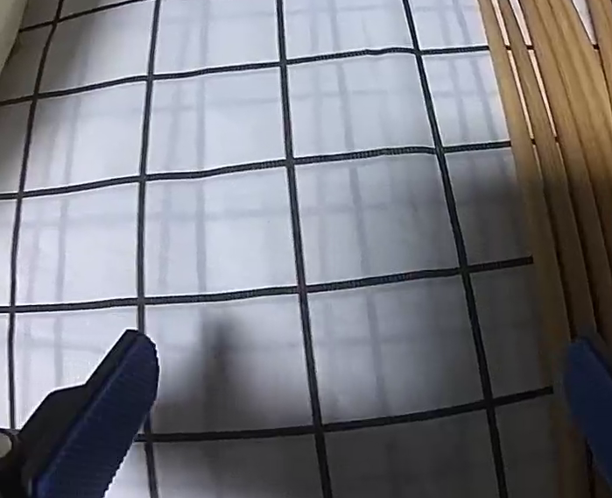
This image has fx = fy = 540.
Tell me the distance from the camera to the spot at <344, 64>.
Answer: 0.173 m
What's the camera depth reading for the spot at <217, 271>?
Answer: 0.154 m
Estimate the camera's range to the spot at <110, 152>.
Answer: 0.168 m
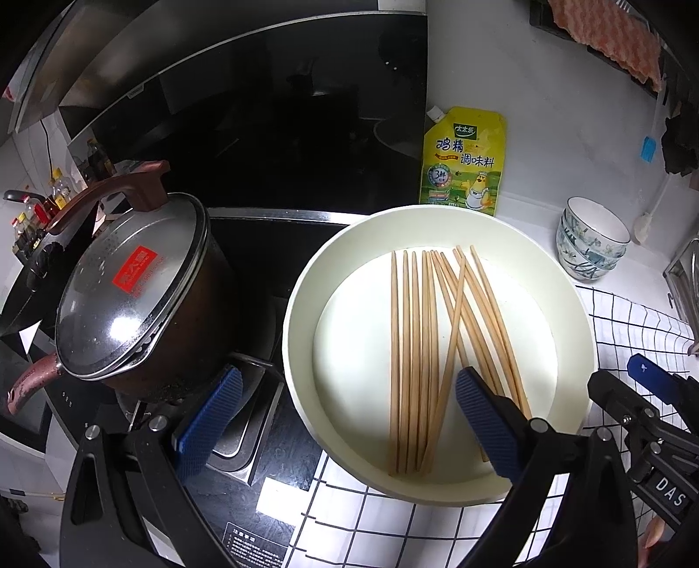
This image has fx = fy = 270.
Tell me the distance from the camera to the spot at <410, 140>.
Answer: 0.273 m
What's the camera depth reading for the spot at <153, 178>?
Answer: 0.161 m
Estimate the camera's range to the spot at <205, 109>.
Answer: 0.280 m
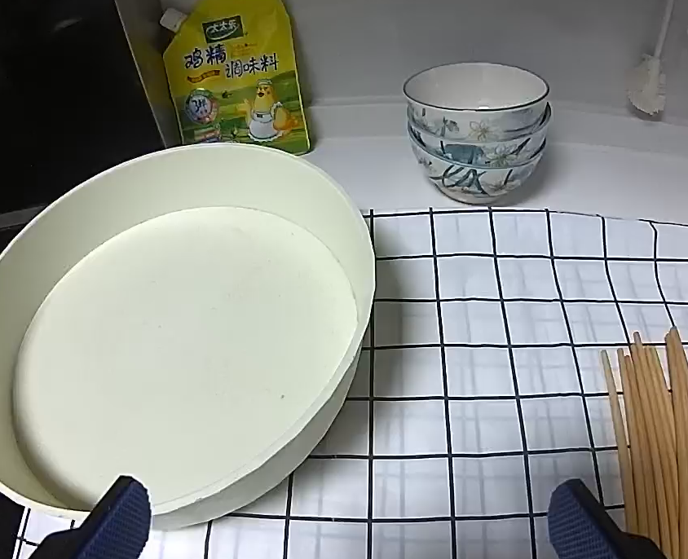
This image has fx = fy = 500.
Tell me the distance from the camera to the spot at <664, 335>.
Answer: 0.317 m
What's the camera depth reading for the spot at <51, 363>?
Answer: 0.318 m
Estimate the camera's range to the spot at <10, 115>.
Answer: 0.393 m
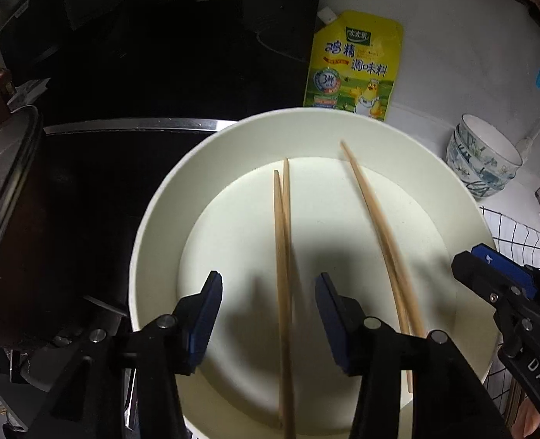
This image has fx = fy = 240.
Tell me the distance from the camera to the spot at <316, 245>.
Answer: 0.197 m
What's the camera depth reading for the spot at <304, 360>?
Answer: 0.151 m
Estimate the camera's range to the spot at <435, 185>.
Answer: 0.199 m
